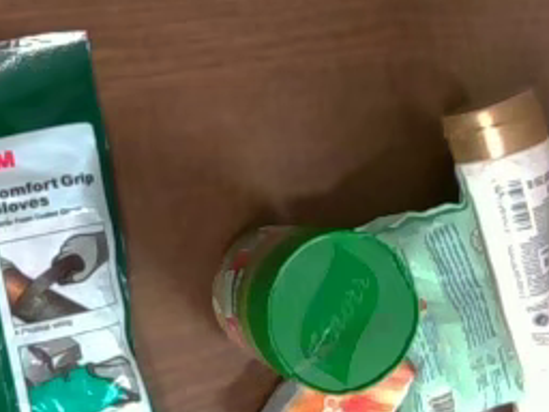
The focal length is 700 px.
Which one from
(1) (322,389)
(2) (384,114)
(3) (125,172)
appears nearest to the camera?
(1) (322,389)

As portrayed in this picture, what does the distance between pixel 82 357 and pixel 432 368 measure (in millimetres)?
167

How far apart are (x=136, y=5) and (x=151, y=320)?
0.158 m

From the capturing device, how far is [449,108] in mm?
401

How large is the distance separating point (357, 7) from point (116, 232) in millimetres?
179

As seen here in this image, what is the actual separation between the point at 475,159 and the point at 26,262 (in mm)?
225

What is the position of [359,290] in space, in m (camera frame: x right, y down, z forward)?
(0.033, 0.034, 0.288)

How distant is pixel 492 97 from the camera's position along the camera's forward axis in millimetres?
410

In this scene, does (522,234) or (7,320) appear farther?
(522,234)

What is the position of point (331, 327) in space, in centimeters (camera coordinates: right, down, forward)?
(2.1, 4.8, 28.3)

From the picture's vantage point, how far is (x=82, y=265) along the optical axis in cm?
31.4

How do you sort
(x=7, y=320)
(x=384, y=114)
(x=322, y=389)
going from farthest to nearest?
(x=384, y=114) → (x=7, y=320) → (x=322, y=389)

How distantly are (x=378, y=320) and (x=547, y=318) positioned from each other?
0.407 feet

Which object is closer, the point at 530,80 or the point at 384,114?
the point at 384,114

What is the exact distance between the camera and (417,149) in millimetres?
394

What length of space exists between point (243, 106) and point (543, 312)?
0.183m

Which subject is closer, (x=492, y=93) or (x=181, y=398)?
(x=181, y=398)

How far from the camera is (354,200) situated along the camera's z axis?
1.247ft

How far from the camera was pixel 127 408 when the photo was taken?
32.0 centimetres

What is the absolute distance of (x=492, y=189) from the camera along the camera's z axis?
1.184 feet

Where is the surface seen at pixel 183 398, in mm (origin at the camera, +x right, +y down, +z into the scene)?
(-46, 95, 346)

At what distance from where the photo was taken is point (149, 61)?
34.4 centimetres

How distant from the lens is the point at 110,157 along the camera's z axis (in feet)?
1.093
